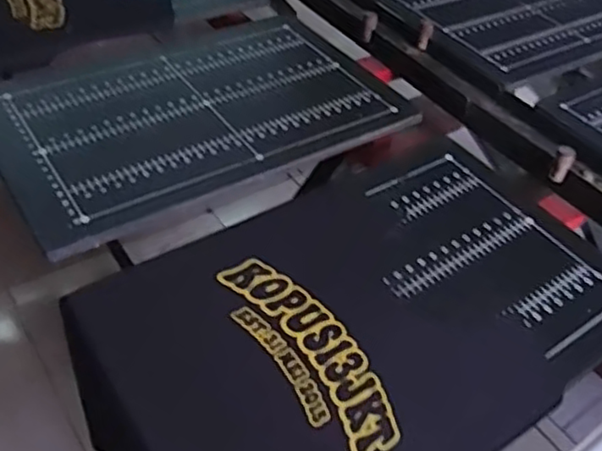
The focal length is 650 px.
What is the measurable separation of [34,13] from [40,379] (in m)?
0.985

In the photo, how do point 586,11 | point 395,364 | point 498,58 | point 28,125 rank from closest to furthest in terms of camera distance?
point 395,364
point 28,125
point 498,58
point 586,11

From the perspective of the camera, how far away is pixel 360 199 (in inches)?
34.69

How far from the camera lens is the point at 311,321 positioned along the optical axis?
0.739 meters

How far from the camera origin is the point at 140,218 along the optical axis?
834 millimetres

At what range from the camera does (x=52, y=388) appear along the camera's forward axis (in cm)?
171.3

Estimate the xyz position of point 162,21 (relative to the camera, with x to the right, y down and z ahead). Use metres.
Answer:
(-0.246, -0.364, 1.164)

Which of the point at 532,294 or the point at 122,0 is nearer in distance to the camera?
the point at 532,294

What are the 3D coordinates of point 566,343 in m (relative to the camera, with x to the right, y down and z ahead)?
(0.304, 0.135, 0.734)

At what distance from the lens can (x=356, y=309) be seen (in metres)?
0.754

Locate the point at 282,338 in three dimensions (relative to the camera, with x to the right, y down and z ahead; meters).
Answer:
(-0.020, 0.123, 0.721)

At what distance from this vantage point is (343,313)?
750 mm

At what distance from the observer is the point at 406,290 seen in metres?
0.777

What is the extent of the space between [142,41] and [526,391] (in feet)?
2.713

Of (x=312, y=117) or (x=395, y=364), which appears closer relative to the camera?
(x=395, y=364)

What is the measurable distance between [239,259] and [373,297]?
0.167m

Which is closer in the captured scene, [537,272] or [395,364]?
[395,364]

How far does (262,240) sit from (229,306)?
10.7cm

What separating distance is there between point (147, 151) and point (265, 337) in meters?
0.361

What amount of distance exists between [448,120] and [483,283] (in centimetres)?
51.5

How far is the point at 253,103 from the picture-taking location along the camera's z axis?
103.2cm

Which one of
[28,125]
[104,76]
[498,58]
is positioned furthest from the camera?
[498,58]

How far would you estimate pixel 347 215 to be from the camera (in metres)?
0.863
